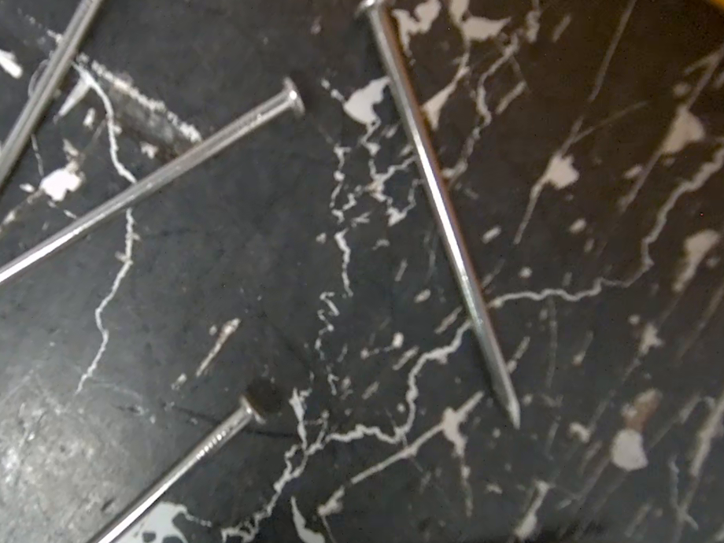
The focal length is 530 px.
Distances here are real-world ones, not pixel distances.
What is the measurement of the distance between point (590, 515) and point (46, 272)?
0.111 m

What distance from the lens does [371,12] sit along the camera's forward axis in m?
0.097

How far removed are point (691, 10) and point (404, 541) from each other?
10.2cm

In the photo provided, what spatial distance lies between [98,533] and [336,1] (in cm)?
10.3

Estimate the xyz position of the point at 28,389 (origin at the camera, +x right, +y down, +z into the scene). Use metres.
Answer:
(-0.063, 0.021, 0.089)

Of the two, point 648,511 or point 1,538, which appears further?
point 648,511

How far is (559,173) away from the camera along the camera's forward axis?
108 millimetres

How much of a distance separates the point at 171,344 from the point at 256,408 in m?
0.019

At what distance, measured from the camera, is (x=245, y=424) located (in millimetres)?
94

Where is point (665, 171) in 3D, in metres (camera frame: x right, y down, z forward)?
(0.052, -0.016, 0.111)

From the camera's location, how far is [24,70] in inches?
3.43

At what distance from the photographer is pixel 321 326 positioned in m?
0.100

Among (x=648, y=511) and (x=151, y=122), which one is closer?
(x=151, y=122)

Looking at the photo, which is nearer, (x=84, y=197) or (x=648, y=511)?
(x=84, y=197)

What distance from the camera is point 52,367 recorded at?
9.0cm

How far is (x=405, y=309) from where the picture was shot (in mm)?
103

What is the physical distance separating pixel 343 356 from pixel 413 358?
1.3 cm

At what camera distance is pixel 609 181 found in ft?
0.359

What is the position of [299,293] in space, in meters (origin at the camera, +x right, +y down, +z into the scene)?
(-0.012, 0.004, 0.099)

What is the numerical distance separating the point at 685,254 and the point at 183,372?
0.093m

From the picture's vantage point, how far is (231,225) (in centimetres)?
9.6
